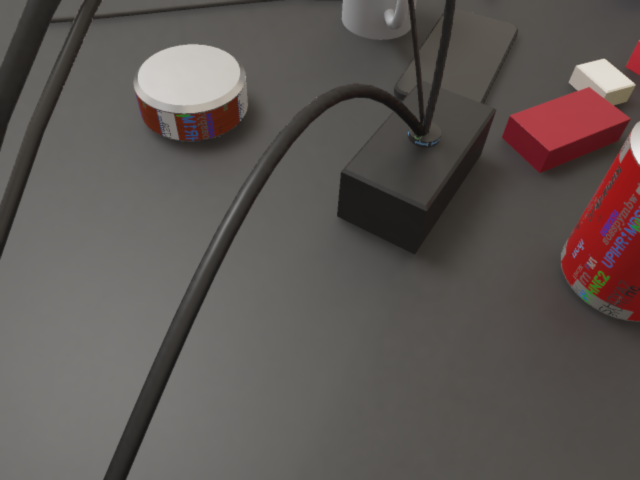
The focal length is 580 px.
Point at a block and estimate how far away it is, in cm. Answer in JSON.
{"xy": [564, 129], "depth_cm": 43.7}
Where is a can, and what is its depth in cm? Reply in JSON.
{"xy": [191, 92], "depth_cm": 43.0}
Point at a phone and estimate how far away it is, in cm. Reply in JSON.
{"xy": [466, 56], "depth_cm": 51.8}
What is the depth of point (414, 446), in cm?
30.7
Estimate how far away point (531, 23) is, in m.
0.572
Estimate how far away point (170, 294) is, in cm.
36.0
